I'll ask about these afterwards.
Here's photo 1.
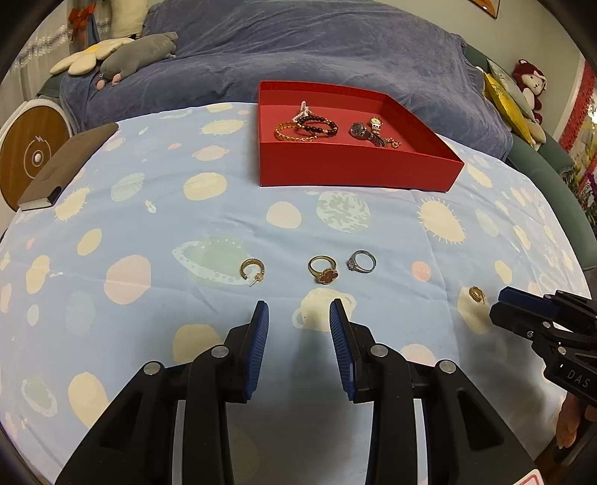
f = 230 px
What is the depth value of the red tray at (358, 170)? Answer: approx. 213 mm
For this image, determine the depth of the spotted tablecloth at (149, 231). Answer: approx. 171 mm
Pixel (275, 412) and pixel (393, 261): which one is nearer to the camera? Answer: pixel (275, 412)
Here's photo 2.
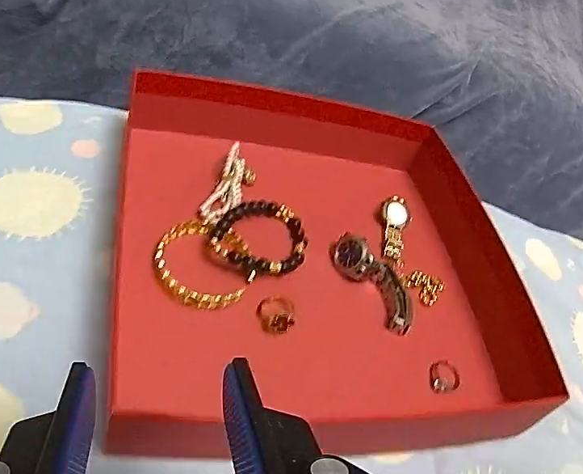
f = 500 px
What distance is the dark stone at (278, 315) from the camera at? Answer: approx. 268 mm
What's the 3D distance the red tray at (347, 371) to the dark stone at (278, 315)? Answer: approx. 49 mm
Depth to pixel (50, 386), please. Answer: approx. 195 mm
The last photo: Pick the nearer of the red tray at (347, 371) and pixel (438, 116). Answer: the red tray at (347, 371)
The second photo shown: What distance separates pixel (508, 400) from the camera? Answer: approx. 282 mm
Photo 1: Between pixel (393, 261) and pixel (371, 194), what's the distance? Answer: approx. 81 mm
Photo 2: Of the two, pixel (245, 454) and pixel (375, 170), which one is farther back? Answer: pixel (375, 170)
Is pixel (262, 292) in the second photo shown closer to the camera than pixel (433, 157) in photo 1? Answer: no
